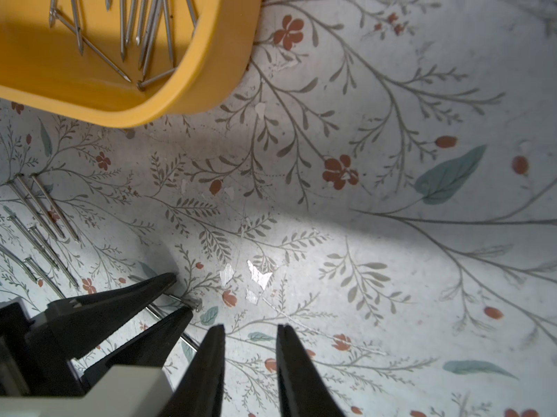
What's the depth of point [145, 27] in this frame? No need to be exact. 14 cm
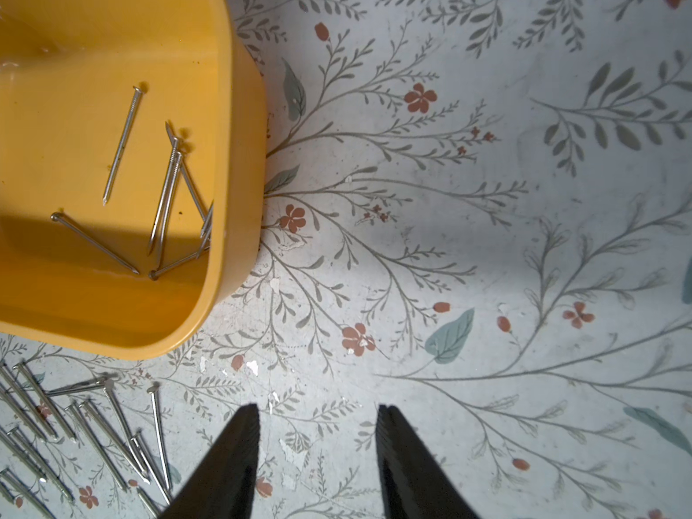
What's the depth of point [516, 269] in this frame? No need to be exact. 16 cm
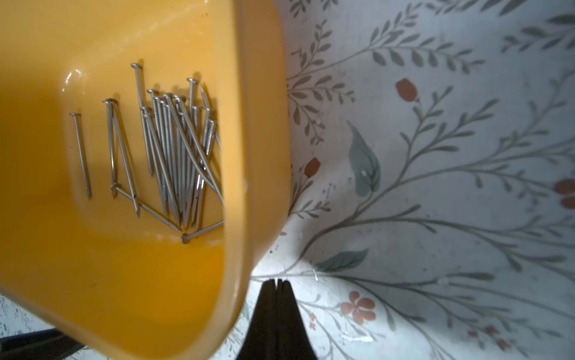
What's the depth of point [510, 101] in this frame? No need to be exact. 7 cm
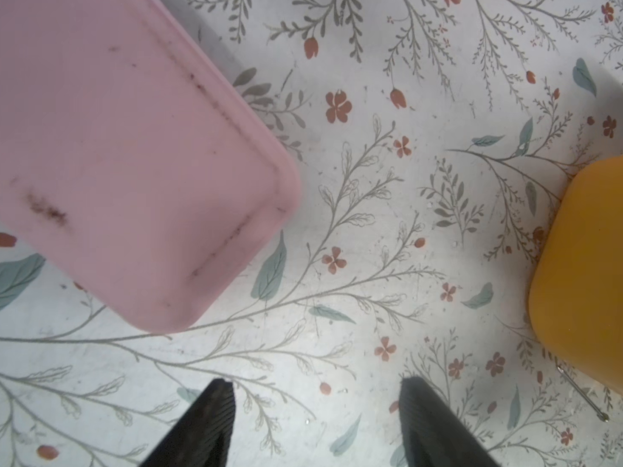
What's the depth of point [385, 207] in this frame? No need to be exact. 17 cm
